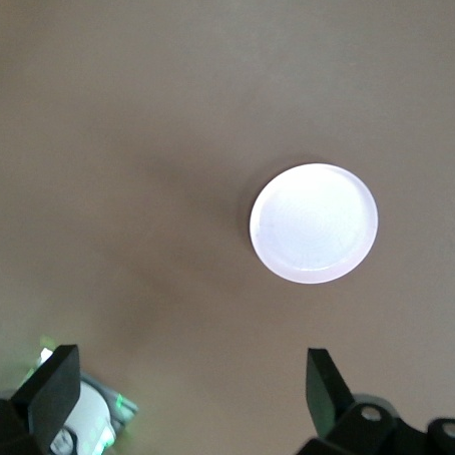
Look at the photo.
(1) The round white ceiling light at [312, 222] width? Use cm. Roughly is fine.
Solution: 18cm.
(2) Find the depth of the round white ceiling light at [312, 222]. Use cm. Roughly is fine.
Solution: 58cm.
